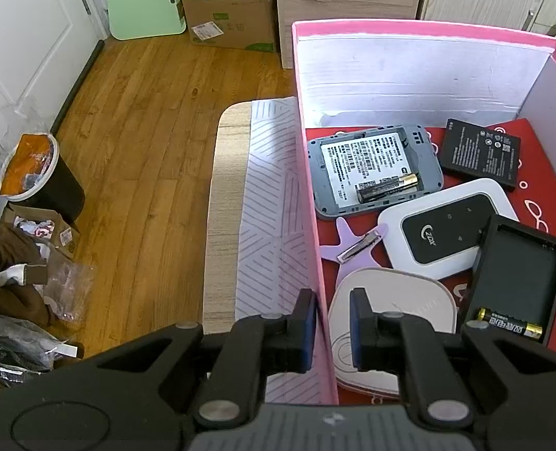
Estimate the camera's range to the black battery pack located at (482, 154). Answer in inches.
Roughly 10.5 in.
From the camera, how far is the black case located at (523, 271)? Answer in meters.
About 0.211 m.
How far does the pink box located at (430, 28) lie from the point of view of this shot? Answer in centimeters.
Its depth is about 22.2 cm.
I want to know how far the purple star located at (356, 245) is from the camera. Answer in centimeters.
Looks like 25.0 cm.
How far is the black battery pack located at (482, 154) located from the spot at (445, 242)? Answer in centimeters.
8.5 cm or so.
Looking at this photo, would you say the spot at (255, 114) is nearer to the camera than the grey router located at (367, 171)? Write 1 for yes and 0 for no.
0
